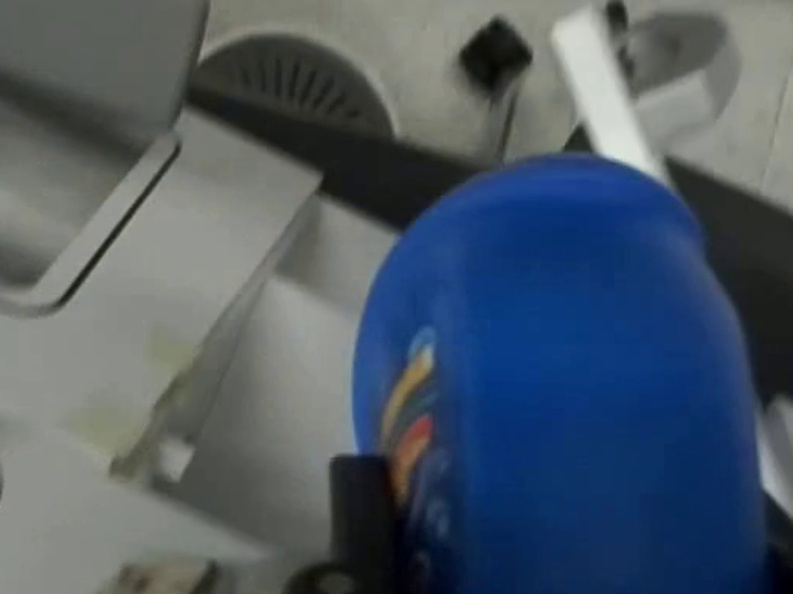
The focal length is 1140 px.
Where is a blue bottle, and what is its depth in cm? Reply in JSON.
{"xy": [551, 357], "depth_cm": 14.3}
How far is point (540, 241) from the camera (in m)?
0.157
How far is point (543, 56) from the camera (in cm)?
100.8
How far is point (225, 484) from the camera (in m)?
0.497
